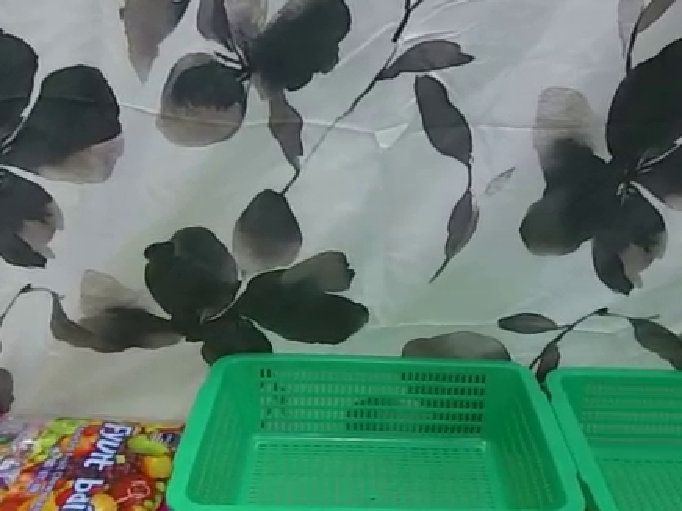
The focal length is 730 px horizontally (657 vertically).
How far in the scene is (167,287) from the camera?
723 mm

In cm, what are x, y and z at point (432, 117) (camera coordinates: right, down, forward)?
(8.2, -13.5, 66.5)

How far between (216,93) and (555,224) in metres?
0.34

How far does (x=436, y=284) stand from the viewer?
0.74 metres

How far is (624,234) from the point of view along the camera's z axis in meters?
0.71

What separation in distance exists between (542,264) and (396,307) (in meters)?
0.16

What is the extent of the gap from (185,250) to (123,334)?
0.13 meters

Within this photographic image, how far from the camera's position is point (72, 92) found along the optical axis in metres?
0.67

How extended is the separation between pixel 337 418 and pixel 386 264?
21.6 centimetres

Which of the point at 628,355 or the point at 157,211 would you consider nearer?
the point at 157,211

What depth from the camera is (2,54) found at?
2.051 ft

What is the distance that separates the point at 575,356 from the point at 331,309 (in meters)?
0.27

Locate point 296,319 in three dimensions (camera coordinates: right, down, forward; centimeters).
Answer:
(-4.6, 7.6, 76.9)

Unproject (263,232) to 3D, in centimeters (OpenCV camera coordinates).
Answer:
(-7.2, -2.3, 69.8)

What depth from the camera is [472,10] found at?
0.61 metres

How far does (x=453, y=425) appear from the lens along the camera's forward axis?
2.640 feet

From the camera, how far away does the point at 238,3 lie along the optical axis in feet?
1.89

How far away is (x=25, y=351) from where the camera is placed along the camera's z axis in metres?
0.78

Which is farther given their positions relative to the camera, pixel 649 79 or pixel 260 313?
pixel 260 313

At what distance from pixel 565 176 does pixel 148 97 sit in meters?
0.38
